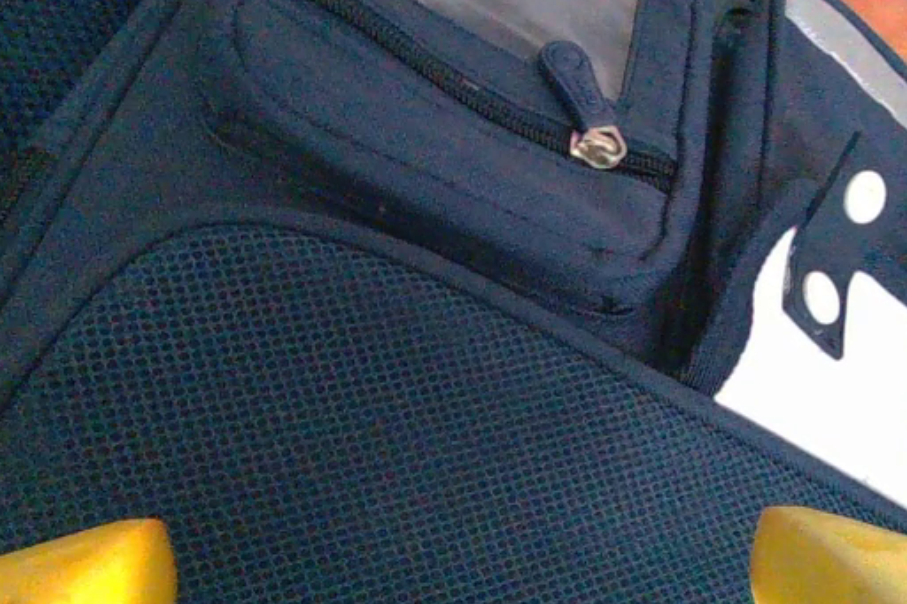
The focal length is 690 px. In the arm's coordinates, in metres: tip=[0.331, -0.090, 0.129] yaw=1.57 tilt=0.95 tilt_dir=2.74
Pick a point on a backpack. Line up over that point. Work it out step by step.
Backpack: at (408, 454)
Going straight down, the gripper lands at: (388, 555)
Gap right in the picture ≈ 0.002 m
Gap up in the picture ≈ 0.016 m
Picture right, in the arm's axes = (cos(yaw), sin(yaw)) = (cos(1.57), sin(1.57)) = (0.001, 1.000)
Picture up, in the arm's axes = (-sin(yaw), cos(yaw)) = (-1.000, 0.001)
Move = gap right × picture right + gap up × picture up = 0.002 × (0.001, 1.000) + 0.016 × (-1.000, 0.001) = (-0.016, 0.002) m
New position = tip + move = (0.331, -0.090) + (-0.016, 0.002) = (0.315, -0.088) m
Distance to move = √((-0.016)² + 0.002²) = 0.016 m
Lined up before the move (within 0.02 m)? 0.016 < 0.02, so yes
